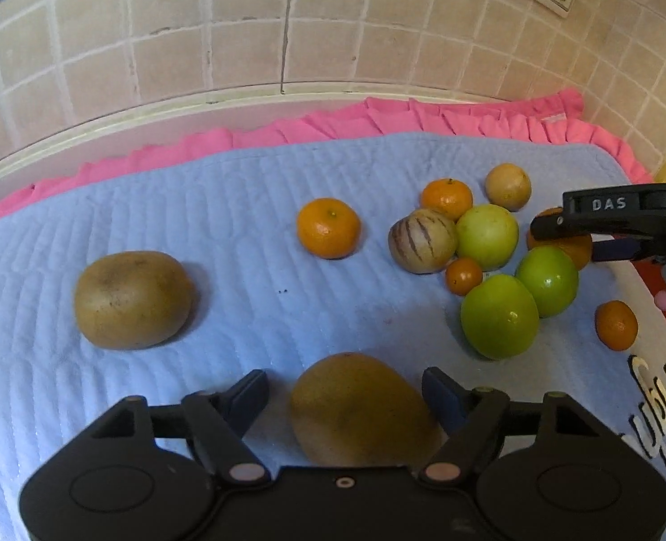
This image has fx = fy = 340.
The quilted blue mat at (235, 232) sits 21 cm from the camera.
Measured in 3D, the distance from the quilted blue mat at (235, 232) to the spot at (224, 147) is 10 cm.
The spot at (317, 306) is at a depth of 19 cm.
From where the picture was taken, the spot at (192, 67) is about 26 cm away.
Along the camera's viewing axis, the spot at (224, 147) is 27 cm out.
The extra depth of the spot at (555, 95) over the spot at (111, 63) is 19 cm.
The spot at (111, 63) lies at a distance from the spot at (555, 95) of about 61 cm.
